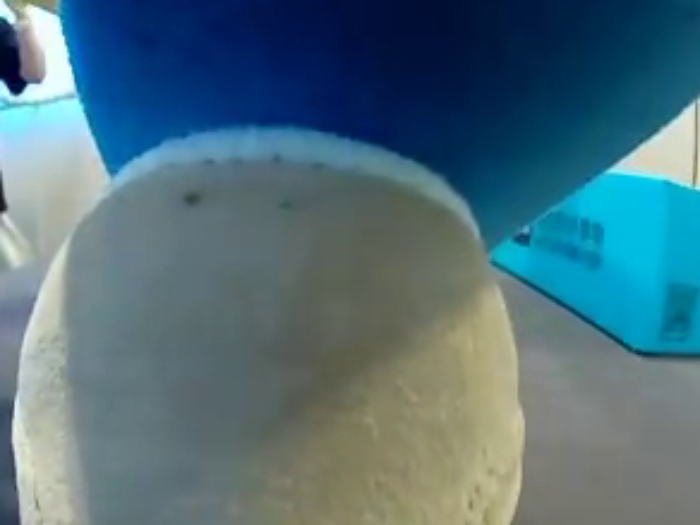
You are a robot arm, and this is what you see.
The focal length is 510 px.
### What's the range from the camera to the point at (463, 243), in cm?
Approx. 6.9 cm.

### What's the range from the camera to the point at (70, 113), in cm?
Approx. 177.3 cm.

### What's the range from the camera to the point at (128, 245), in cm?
Approx. 5.9 cm.

